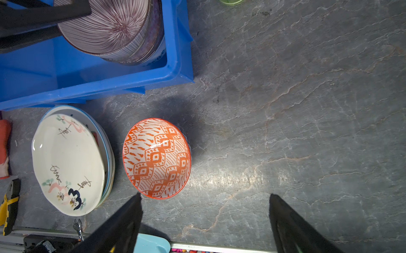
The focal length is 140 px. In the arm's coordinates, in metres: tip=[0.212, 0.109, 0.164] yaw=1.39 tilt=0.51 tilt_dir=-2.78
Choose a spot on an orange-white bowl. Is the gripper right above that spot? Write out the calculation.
Orange-white bowl: pixel (156, 158)
Where the gripper would land: (228, 149)
Error right in the image ≈ -0.130 m
Error up in the image ≈ -0.020 m
Image right, in the arm's axes = (cos(yaw), sin(yaw)) = (cos(1.39), sin(1.39)) = (0.180, 0.984)
Image up, in the arm's axes = (-sin(yaw), cos(yaw)) = (-0.984, 0.180)
Move = error right · image right + error up · image up = -0.130 · (0.180, 0.984) + (-0.020) · (-0.984, 0.180) = (-0.004, -0.132) m
New position = tip + move = (0.212, 0.109) + (-0.004, -0.132) = (0.208, -0.023) m
Length of the move = √((-0.004)² + (-0.132)²) = 0.132 m
Lined up (within 0.02 m)? 0.132 ≥ 0.02, so no
